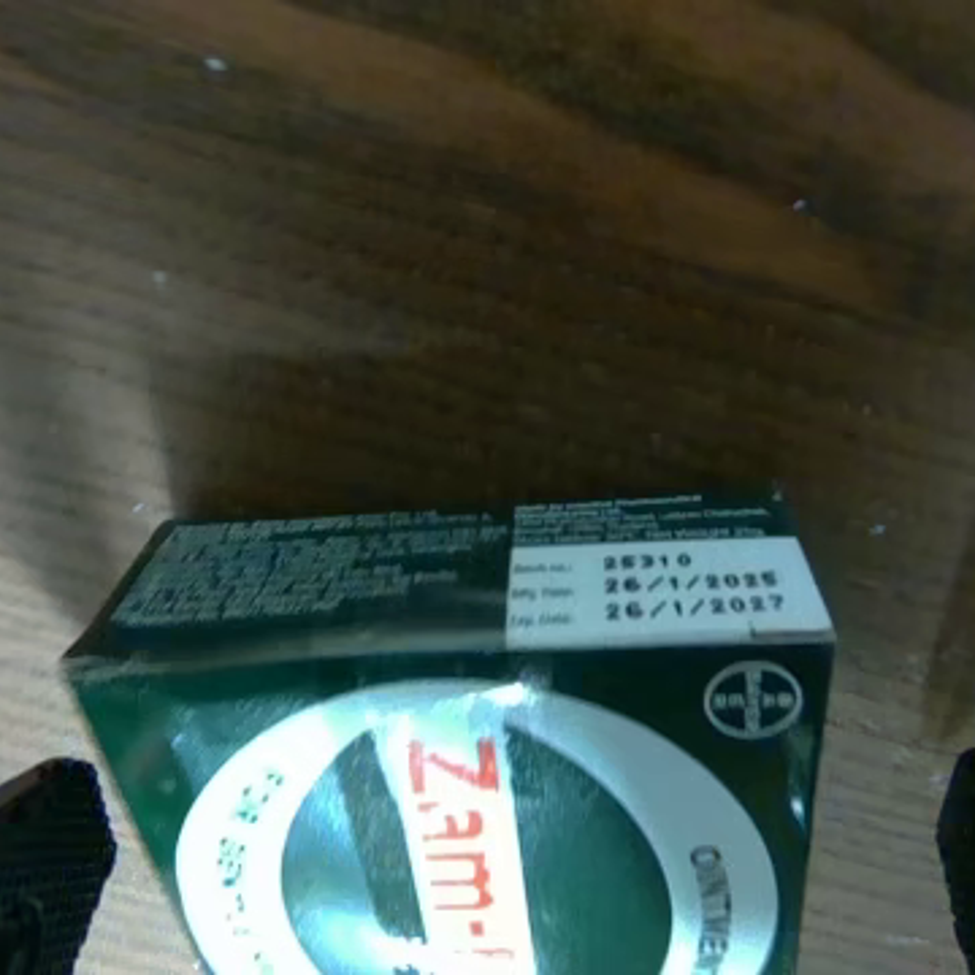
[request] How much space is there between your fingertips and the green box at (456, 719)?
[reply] 2.9 centimetres
